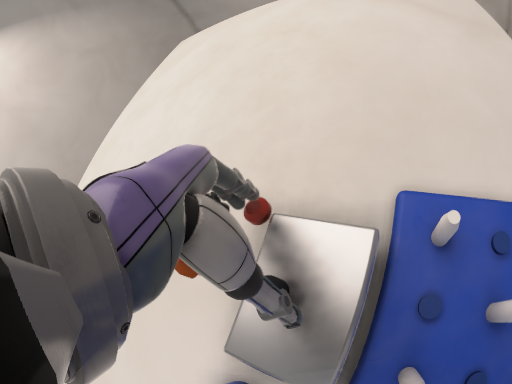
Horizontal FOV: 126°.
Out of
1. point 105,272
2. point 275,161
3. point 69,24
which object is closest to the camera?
point 105,272

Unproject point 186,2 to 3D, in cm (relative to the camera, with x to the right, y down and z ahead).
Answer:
(-69.0, -188.3, 170.5)

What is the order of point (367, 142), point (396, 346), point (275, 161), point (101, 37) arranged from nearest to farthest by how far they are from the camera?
point (396, 346) → point (367, 142) → point (275, 161) → point (101, 37)

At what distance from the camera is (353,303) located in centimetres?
14.5

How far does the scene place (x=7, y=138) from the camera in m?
0.843

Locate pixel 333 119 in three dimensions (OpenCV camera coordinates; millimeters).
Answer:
(104, -97, 290)

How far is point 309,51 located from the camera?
401 millimetres

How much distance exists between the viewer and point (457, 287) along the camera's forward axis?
12.5 cm

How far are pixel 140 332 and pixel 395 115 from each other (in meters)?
0.458

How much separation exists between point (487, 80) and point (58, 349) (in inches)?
16.99

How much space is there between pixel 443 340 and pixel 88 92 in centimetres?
200.6

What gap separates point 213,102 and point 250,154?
0.208 metres

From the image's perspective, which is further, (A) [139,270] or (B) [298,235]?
(B) [298,235]

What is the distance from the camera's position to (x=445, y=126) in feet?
0.670

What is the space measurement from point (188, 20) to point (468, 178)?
265.2cm

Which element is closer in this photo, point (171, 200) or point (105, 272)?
point (105, 272)

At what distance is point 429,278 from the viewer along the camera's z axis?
14.2 centimetres

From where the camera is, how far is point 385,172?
0.222 m

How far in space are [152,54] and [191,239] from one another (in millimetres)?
2211

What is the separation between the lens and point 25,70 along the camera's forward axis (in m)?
0.843

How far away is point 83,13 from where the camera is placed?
1.056m

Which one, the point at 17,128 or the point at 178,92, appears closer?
the point at 178,92

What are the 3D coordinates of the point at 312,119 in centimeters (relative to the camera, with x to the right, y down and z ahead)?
(7.9, -10.1, 30.7)
